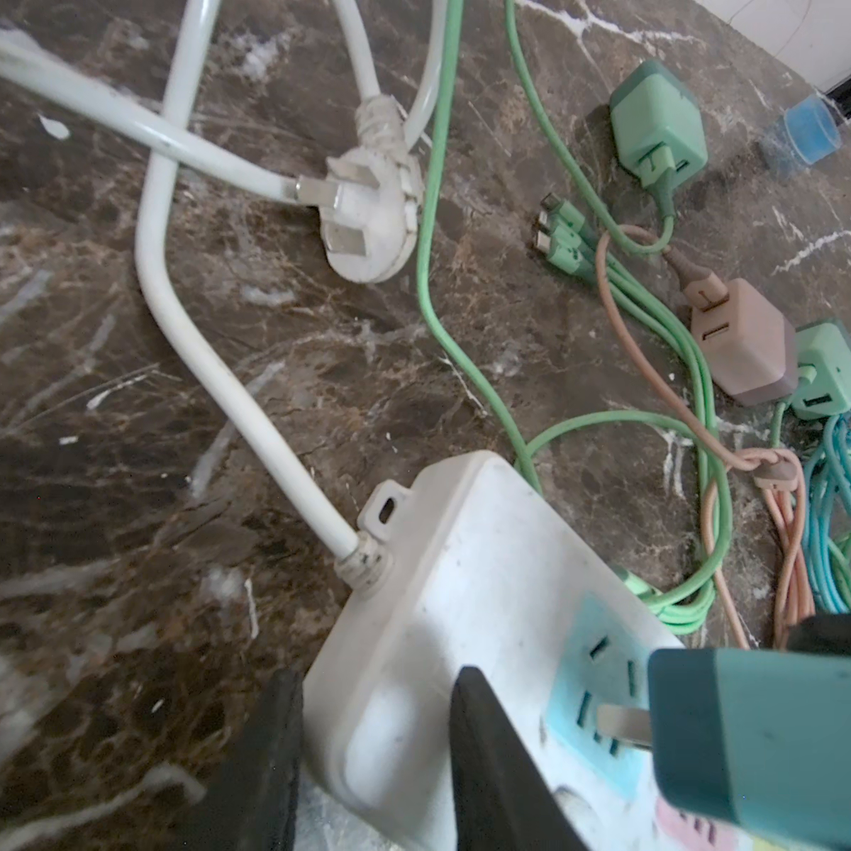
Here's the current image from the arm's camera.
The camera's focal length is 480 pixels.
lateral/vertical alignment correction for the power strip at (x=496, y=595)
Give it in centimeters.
right 2.9 centimeters, up 0.7 centimeters

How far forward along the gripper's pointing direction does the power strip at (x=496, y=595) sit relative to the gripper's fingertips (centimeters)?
approx. 1.9 centimeters

